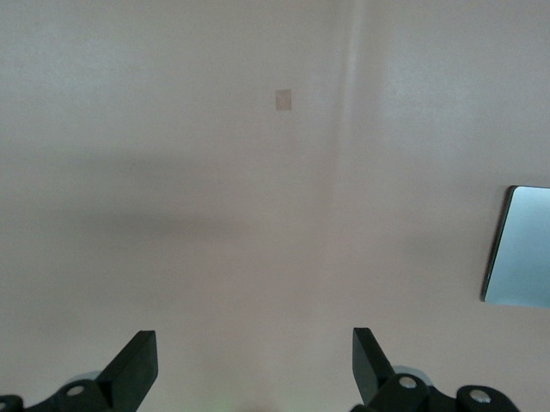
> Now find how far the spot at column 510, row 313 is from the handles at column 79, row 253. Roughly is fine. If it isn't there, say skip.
skip
> How far is the spot at column 210, row 237 located from the spot at column 427, row 107? Roughly is fine.
Approximately 397 millimetres
> What's the depth of the spot at column 310, row 148 in this frame? Roughly is fine.
Approximately 518 millimetres
